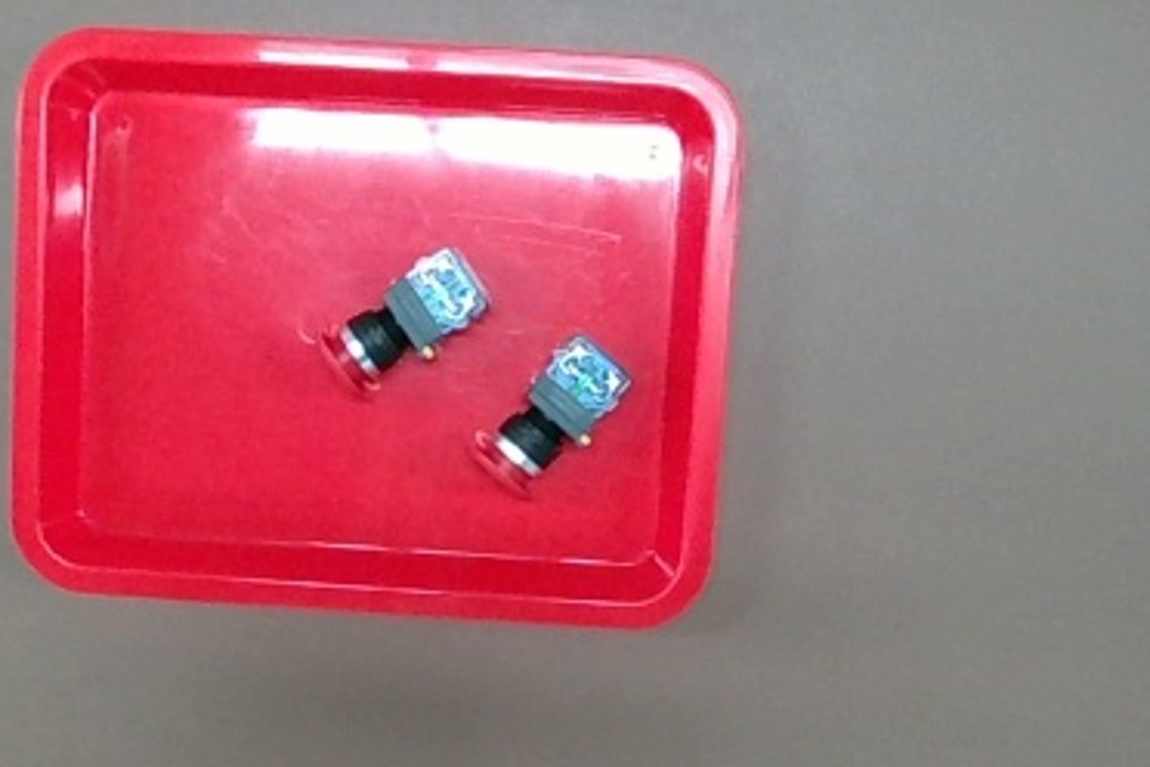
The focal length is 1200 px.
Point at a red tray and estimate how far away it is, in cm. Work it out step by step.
Location: (224, 193)
Edges: (17, 306), (724, 347)
Apparent size = √((724 - 17)² + (347 - 306)²) = 708 px
Physical size ≈ 32.9 cm
Depth = focal length · physical size / apparent size = 1200 · 32.9 / 708 = 55.8 cm
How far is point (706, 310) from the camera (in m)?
0.55
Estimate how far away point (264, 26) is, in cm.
56.7
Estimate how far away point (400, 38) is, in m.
0.57
